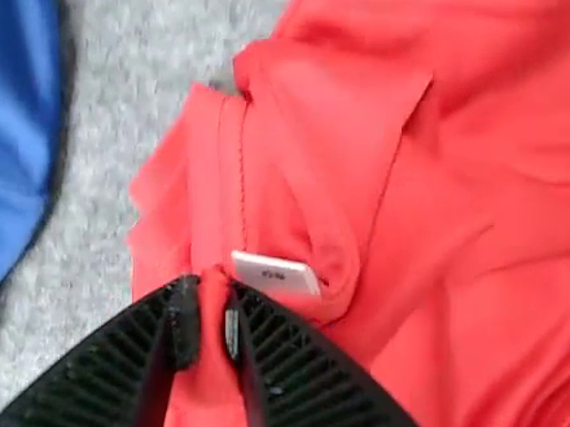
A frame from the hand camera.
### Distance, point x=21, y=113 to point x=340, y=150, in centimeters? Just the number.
8.9

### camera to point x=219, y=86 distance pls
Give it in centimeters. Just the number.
17.6

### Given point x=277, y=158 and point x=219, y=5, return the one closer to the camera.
point x=277, y=158

